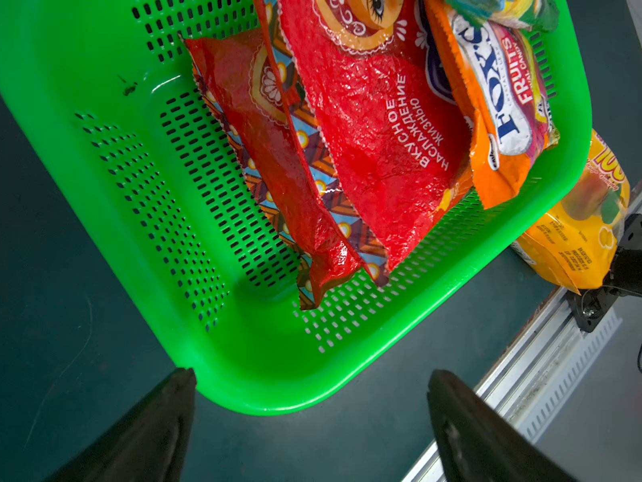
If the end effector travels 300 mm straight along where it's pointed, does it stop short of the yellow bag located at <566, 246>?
No.
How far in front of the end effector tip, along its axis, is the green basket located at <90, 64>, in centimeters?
~11 cm.
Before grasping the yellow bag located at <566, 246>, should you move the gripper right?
Yes.
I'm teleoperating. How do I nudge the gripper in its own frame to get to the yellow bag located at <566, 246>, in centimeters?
27 cm right, 5 cm down, 18 cm forward.
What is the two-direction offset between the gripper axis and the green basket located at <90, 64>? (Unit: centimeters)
13 cm left, 10 cm up.
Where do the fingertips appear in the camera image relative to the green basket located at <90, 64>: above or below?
Below.
